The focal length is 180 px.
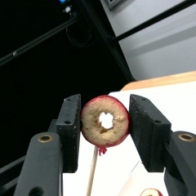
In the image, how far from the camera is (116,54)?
1.689m

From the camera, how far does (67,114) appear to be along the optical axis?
0.262 ft

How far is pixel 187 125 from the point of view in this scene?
318 mm

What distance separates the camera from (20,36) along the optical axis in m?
1.313

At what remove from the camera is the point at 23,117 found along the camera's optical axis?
132.7cm

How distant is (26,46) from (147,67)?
1.159 m

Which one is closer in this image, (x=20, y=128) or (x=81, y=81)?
(x=20, y=128)

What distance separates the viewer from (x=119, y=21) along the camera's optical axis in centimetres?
172.5

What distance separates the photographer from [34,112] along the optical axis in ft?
4.487

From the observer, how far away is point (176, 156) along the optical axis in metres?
0.063

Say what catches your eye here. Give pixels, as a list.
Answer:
- cored red fruit slice (105, 121)

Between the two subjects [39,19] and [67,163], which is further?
[39,19]

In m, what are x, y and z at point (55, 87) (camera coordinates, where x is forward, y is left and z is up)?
(1.453, 0.354, 0.084)

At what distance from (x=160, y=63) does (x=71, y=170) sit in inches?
70.05

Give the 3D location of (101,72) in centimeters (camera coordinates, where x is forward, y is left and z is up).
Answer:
(169.3, -3.4, 24.5)

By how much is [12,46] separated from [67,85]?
514mm

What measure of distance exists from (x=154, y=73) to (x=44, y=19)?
1141mm

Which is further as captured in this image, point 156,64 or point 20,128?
point 156,64
